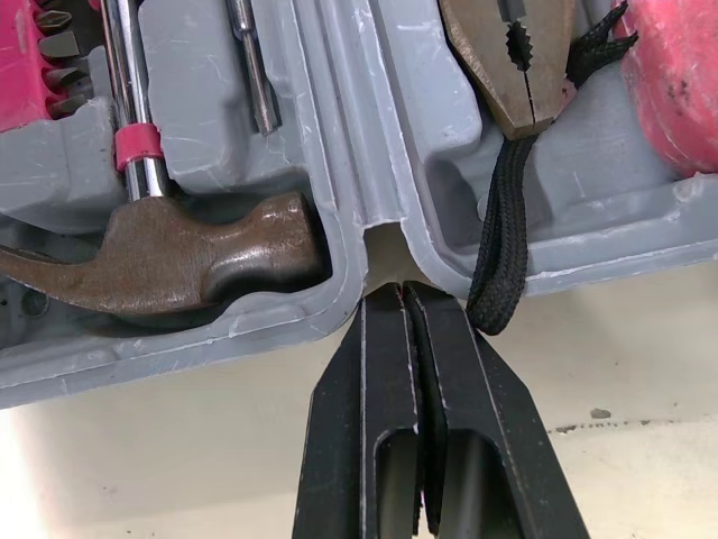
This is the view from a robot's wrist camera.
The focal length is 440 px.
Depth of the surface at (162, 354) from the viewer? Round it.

0.09 m

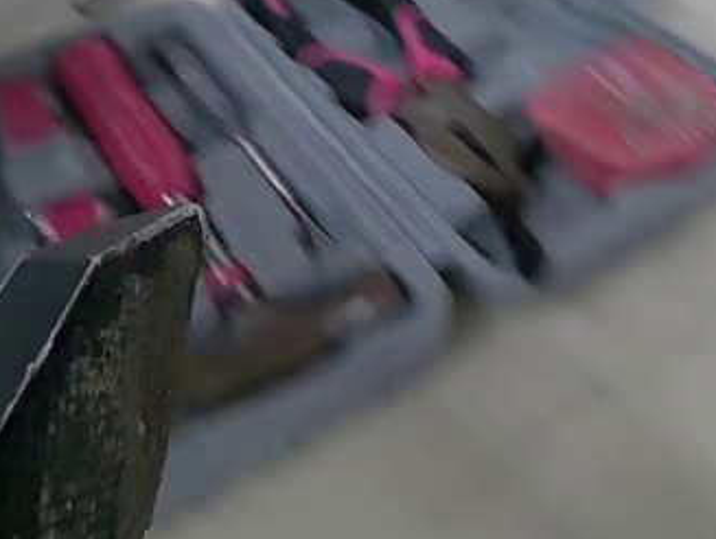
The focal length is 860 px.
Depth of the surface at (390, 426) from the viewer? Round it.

0.22 m

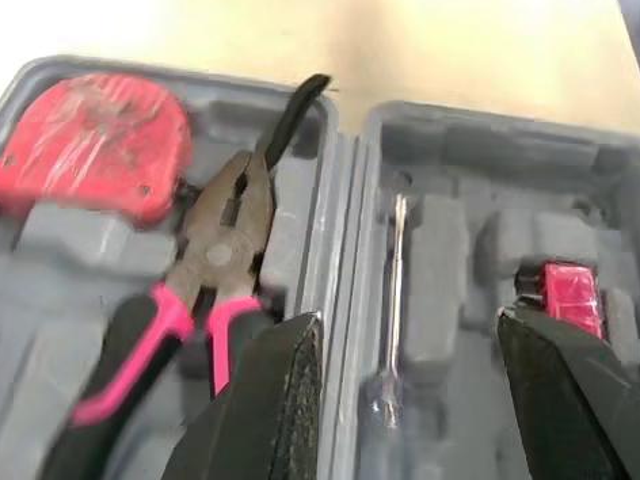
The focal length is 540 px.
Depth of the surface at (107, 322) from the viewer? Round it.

0.16 m

